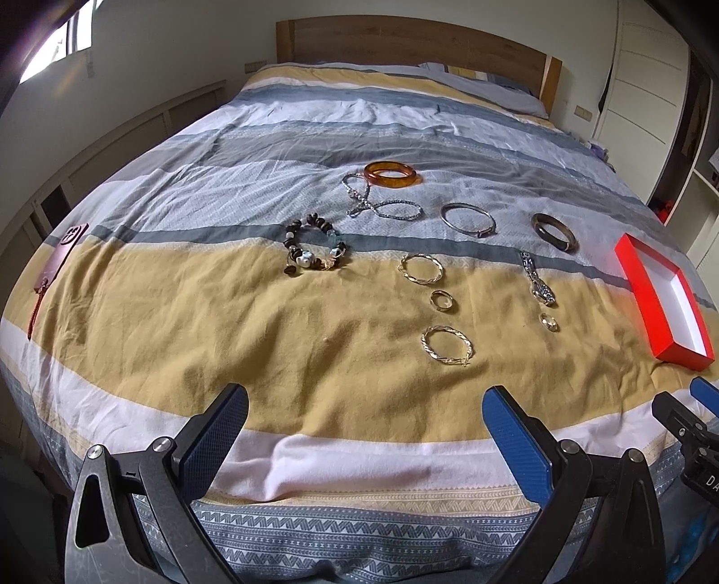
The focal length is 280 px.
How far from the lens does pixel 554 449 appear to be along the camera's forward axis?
60 millimetres

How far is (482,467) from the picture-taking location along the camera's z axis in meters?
0.135

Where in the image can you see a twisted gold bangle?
(447, 345)

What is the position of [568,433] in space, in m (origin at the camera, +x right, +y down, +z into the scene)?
(0.154, 0.097, 0.152)

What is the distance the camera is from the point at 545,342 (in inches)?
7.51

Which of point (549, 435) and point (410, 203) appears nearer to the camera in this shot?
point (549, 435)

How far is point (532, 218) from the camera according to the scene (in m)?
0.325

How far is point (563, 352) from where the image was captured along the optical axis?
0.184m

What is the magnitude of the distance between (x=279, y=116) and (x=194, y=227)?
0.523 m

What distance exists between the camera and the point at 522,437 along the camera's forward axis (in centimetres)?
7.2

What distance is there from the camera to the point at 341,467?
5.53 inches

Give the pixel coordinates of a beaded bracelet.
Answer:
[315, 245]

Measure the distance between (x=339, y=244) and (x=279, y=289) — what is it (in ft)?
0.246

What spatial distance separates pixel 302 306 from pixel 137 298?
18.2cm

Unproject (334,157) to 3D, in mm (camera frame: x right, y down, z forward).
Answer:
(-50, -236, 396)

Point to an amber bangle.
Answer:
(389,174)

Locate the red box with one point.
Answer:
(643,292)

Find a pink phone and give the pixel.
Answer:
[63,256]

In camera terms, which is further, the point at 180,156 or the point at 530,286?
the point at 180,156

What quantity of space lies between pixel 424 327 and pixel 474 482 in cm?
11.6

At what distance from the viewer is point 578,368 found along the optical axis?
0.176 meters

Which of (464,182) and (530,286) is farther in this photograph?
(464,182)
